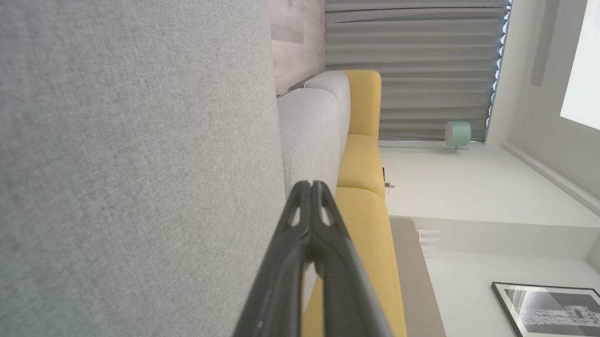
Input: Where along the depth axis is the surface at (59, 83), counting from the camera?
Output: 10.2 cm
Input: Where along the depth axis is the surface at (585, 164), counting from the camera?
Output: 214.3 cm
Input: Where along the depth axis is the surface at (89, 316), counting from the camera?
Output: 11.7 cm
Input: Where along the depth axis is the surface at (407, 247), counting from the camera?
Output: 168.0 cm
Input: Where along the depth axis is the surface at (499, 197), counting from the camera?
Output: 215.5 cm
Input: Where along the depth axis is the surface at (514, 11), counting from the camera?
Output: 279.1 cm
